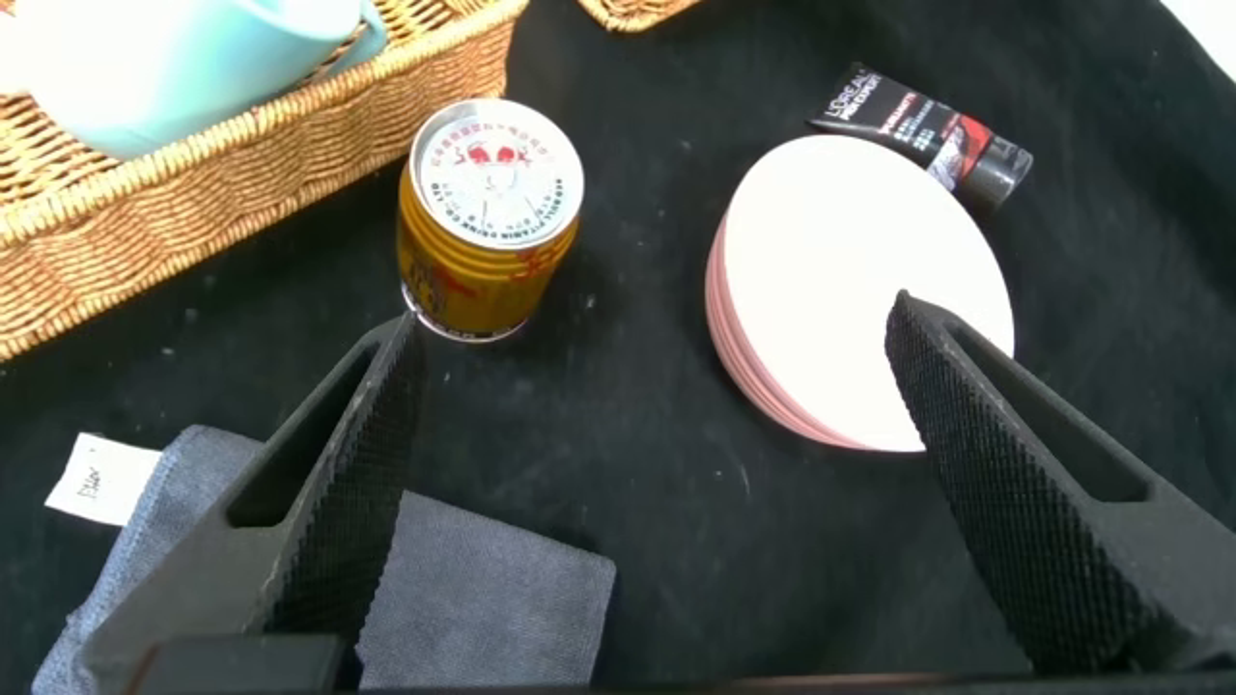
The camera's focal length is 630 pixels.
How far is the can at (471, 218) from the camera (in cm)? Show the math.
Physical span ≈ 6.1 cm
Edge pixels: (400, 208), (576, 234)
Span in pixels = √((576 - 400)² + (234 - 208)²) = 178 px
Depth = focal length · physical span / span in pixels = 630 · 6.1 / 178 = 21.6 cm
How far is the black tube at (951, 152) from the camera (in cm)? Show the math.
Physical span ≈ 12.0 cm
Edge pixels: (836, 92), (1016, 187)
Span in pixels = √((1016 - 836)² + (187 - 92)²) = 204 px
Depth = focal length · physical span / span in pixels = 630 · 12.0 / 204 = 37.1 cm
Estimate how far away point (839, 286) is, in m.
0.28
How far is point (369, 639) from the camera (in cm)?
21.5
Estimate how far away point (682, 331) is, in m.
0.32
